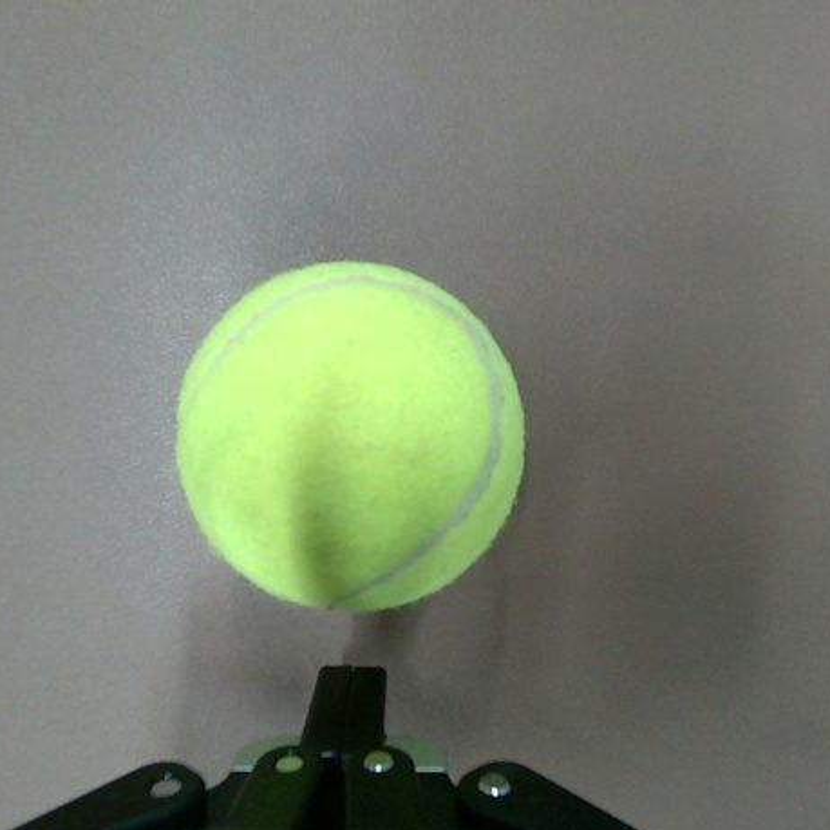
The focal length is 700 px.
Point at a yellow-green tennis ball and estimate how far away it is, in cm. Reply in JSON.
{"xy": [349, 438], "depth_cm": 11.0}
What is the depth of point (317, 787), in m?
0.113
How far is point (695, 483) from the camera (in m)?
0.164
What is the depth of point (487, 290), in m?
0.161
